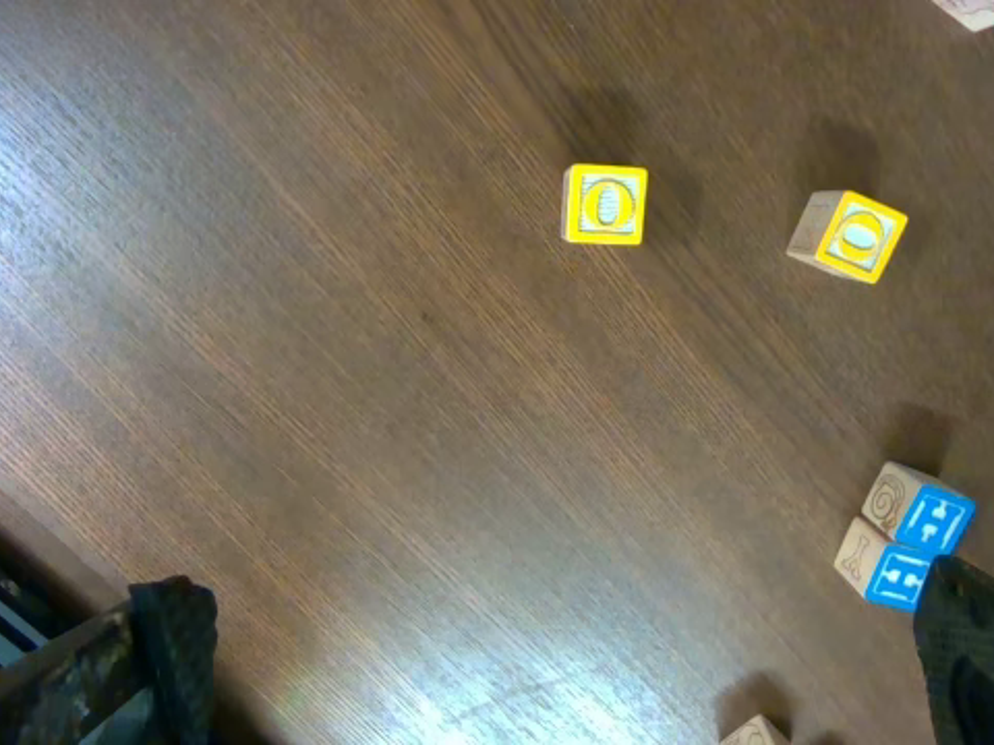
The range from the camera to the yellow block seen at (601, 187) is 10.5 inches.
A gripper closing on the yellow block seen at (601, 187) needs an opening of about 1.3 inches.
